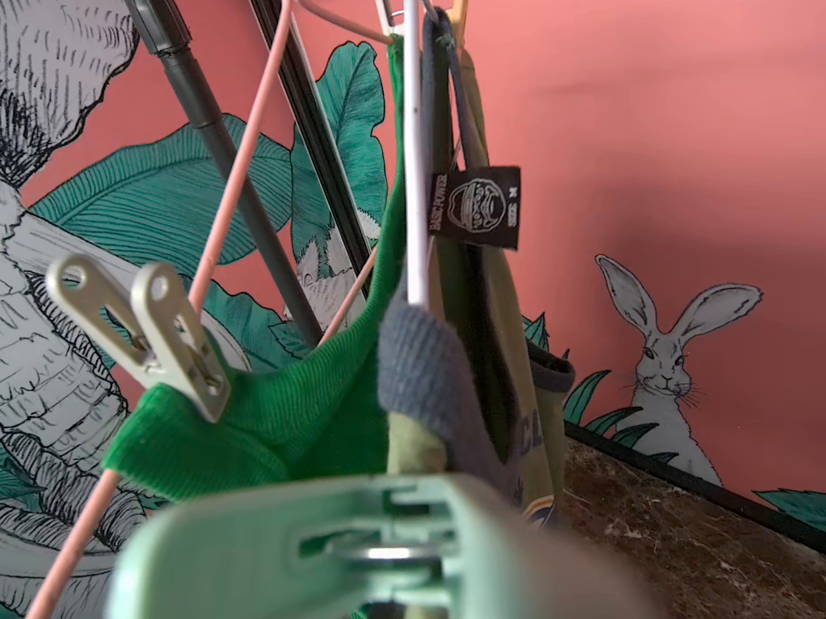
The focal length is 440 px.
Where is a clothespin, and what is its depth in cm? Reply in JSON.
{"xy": [164, 352], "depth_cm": 12.4}
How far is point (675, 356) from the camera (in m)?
0.54
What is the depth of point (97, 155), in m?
0.53
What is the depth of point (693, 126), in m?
0.40
